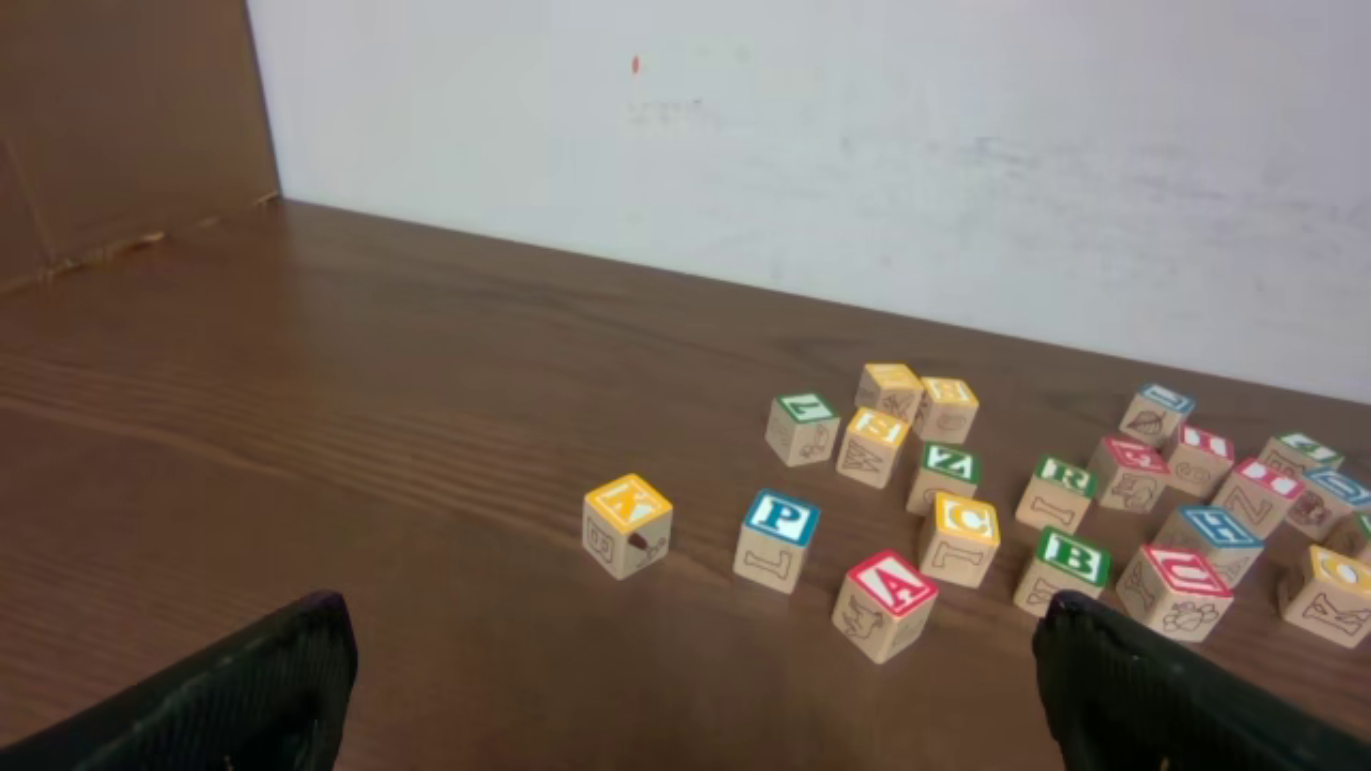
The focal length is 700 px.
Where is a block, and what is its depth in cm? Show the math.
Pixel: (887, 596)
Edge pixels: (848, 573), (919, 635)
Span in pixels = √((919 − 848)² + (635 − 573)²) = 94 px
Real span ≈ 4.1 cm
Distance from the camera = focal length × real span ÷ span in pixels = 700 × 4.1 ÷ 94 = 30.5 cm
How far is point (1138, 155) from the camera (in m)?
0.513
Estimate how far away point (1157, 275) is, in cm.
55.1
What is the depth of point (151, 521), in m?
0.315
